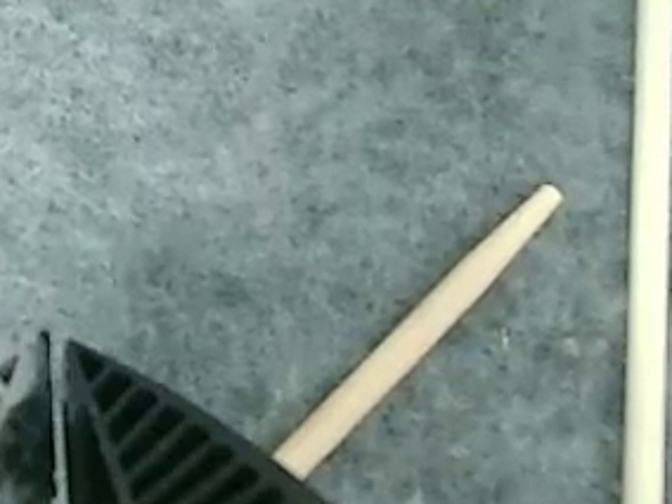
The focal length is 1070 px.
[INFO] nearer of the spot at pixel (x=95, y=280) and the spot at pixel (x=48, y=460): spot at pixel (x=48, y=460)
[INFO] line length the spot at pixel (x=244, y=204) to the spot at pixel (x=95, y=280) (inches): 1
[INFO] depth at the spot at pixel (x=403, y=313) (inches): 7
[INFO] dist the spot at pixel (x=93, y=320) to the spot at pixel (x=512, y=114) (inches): 3
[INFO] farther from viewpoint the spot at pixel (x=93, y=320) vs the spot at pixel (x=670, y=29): spot at pixel (x=670, y=29)
